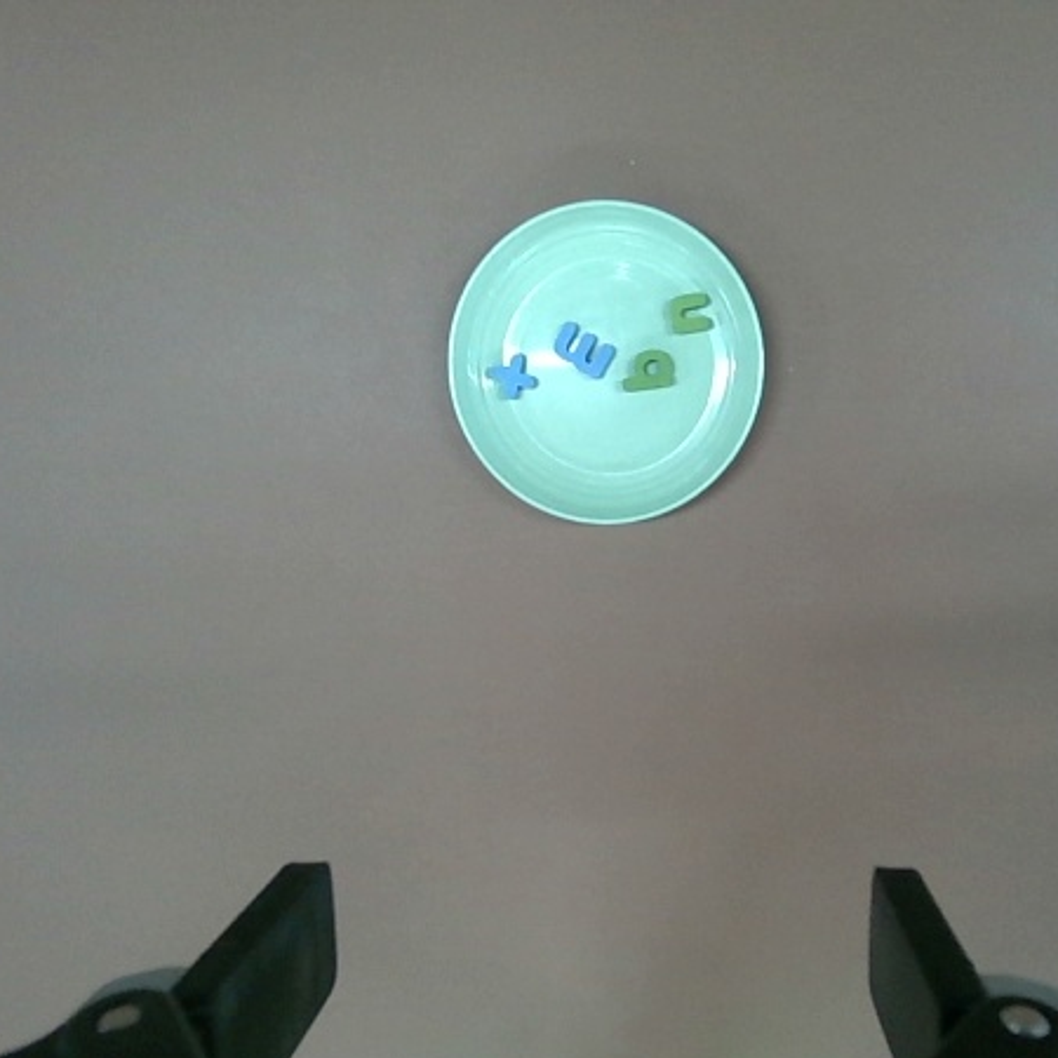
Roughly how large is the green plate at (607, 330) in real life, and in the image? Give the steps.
Actual span ≈ 19.9 cm
Edges: (606, 201), (606, 523)
Span in pixels = 523 − 201 = 322 px
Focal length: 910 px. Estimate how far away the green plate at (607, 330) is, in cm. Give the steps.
Distance = focal length × actual span / span in pixels = 910 × 19.9 / 322 = 56.2 cm
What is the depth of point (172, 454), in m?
0.619
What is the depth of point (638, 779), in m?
0.646
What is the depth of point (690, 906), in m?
0.662
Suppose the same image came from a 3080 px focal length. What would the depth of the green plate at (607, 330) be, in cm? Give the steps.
Distance = focal length × actual span / span in pixels = 3080 × 19.9 / 322 = 190.3 cm
